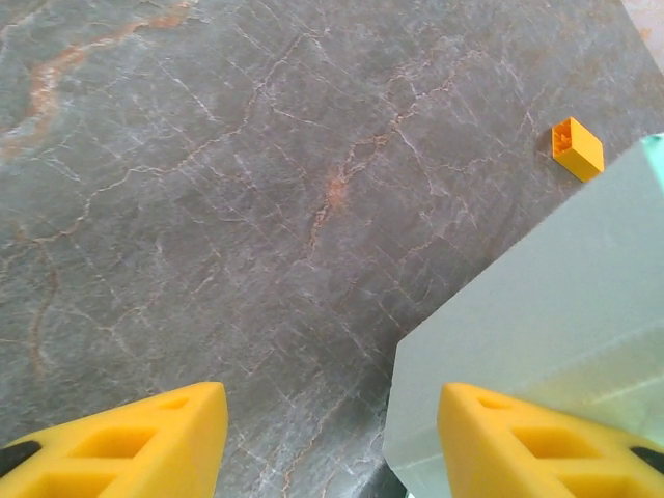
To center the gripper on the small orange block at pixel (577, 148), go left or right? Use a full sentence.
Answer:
To line up with the small orange block at pixel (577, 148), the gripper must shift right.
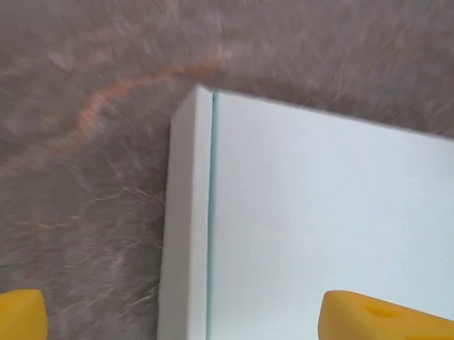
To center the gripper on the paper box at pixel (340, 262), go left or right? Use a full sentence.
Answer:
To line up with the paper box at pixel (340, 262), the gripper must shift right.
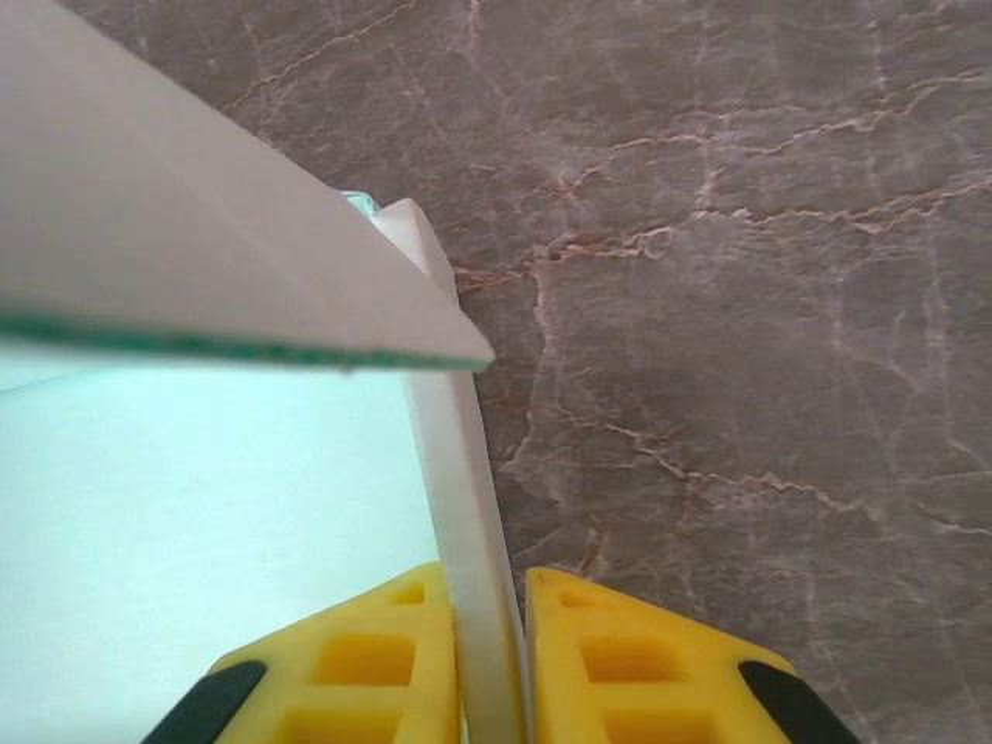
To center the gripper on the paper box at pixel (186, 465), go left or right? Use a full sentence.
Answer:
To line up with the paper box at pixel (186, 465), the gripper must shift left.
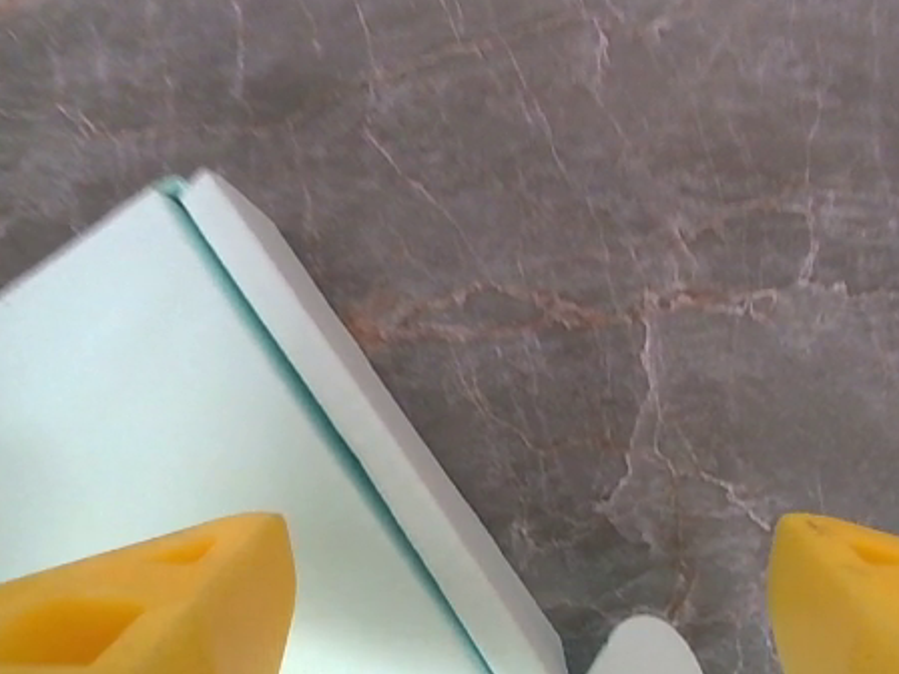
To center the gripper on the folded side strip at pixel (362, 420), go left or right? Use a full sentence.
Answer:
To line up with the folded side strip at pixel (362, 420), the gripper must shift left.
